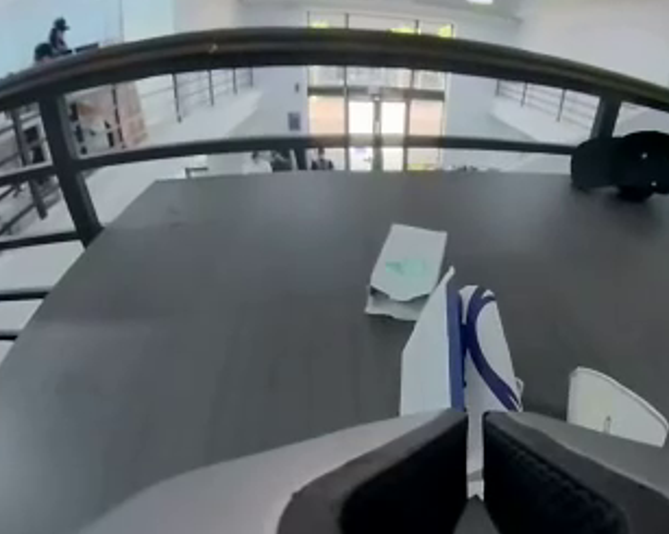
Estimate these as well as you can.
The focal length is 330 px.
Is the point at 419,105 nearer the camera than the point at 288,288, or is it the reverse?
Answer:
The point at 288,288.
Let me know the depth of the point at 365,208. A rough figure will do.
Answer:
Approx. 0.53 m.
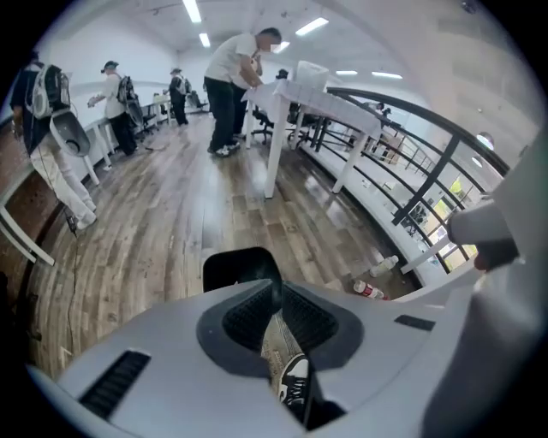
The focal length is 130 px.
Is the point at 380,210 nearer the camera than the point at 184,162, or is it the reverse?
Answer:
The point at 380,210.
Let me know the depth of the point at 160,162. A rough figure will do.
Answer:
Approx. 1.18 m.
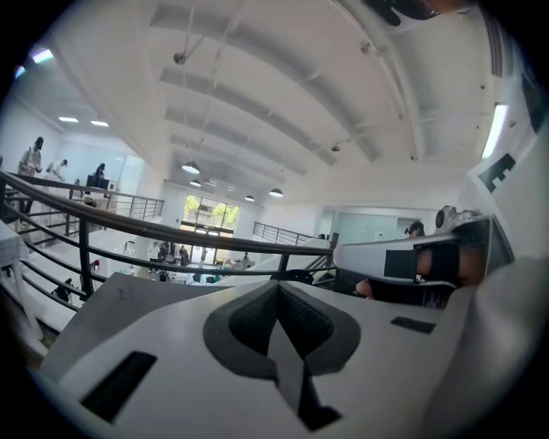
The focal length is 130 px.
Is the point at 394,207 nearer the camera than the point at 365,273, or is it the reverse?
Answer:
The point at 365,273.
Let me know the depth of the point at 293,169. A rough figure will do.
Answer:
Approx. 5.23 m.
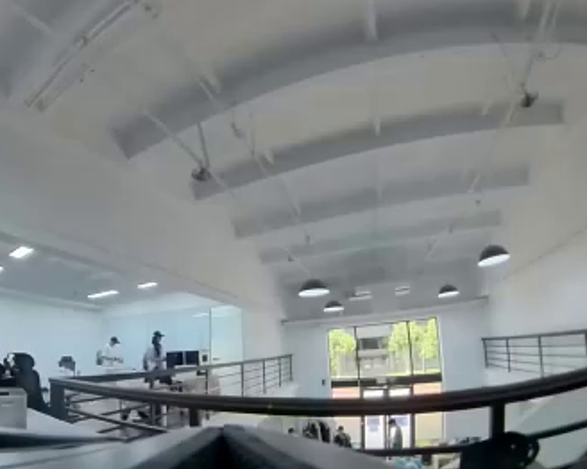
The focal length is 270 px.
Is the point at 360,346 nearer the camera than the point at 233,230, or is it the reverse?
Answer:
The point at 233,230.
Let me know the depth of the point at 373,335. A rough figure will do.
Answer:
Approx. 6.44 m.
